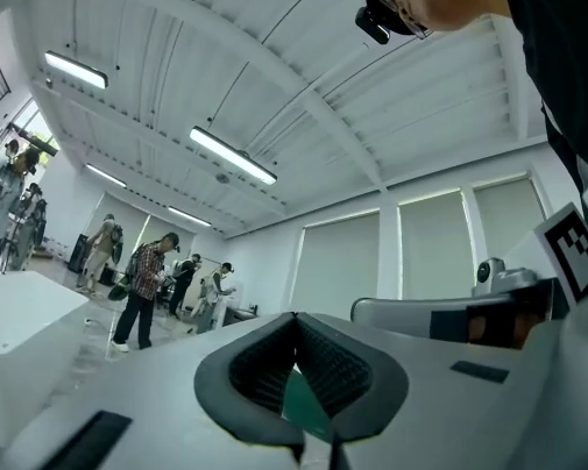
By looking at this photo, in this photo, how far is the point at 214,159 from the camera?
102.08 inches

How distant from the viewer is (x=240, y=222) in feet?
15.868

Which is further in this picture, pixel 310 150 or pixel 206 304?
pixel 206 304

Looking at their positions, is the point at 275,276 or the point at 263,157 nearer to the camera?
the point at 263,157

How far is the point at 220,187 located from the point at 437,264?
3790 millimetres

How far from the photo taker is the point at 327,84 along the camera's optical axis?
1.294m

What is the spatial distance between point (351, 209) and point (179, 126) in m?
2.840

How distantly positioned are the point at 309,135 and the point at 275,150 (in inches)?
21.32

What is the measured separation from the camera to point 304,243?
3.357 m

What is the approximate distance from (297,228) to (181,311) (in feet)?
13.246

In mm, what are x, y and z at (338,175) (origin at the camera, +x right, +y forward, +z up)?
(645, 2440, 873)

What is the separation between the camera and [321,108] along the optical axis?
1.431m

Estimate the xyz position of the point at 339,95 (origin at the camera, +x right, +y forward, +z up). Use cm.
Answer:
(43.5, 138.3, 132.7)

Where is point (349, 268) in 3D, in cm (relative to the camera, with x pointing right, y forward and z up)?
(81.0, 247.9, -48.6)

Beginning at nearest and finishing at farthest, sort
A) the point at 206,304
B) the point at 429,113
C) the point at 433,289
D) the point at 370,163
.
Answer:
the point at 429,113, the point at 433,289, the point at 370,163, the point at 206,304

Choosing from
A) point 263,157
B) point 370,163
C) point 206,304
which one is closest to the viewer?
point 370,163

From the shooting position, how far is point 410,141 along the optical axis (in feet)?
5.349

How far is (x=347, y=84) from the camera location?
49.32 inches

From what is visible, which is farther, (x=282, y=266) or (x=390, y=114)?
(x=282, y=266)

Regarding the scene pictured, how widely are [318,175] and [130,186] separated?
187.38 inches

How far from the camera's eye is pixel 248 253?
4.531m

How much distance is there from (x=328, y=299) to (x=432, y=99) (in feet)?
9.001

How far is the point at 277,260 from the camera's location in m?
3.555
